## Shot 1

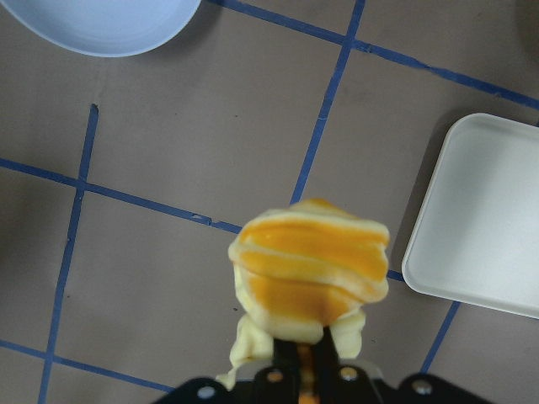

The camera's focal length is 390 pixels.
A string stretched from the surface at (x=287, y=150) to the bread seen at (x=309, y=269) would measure 313 millimetres.
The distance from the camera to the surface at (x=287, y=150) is 447 millimetres.
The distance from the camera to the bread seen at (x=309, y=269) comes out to 145 millimetres.
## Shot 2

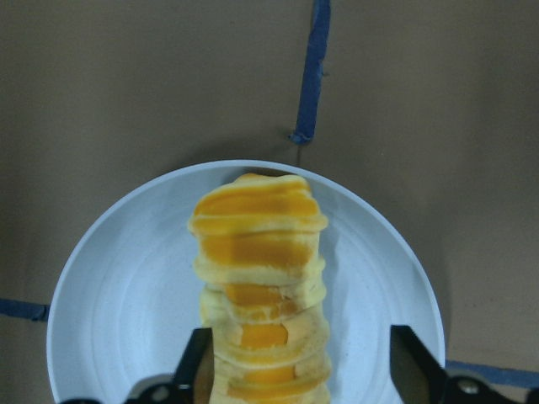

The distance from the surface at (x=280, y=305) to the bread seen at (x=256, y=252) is 26 millimetres.
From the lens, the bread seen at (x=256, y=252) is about 174 millimetres away.
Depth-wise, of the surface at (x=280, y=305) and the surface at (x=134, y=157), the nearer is the surface at (x=280, y=305).
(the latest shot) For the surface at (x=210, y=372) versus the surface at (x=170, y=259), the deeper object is the surface at (x=170, y=259).
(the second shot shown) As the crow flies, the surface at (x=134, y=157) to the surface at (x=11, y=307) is 117 millimetres.
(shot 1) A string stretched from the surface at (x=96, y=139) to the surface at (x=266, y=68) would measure 209 millimetres.
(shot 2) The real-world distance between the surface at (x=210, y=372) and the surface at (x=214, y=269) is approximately 45 millimetres.
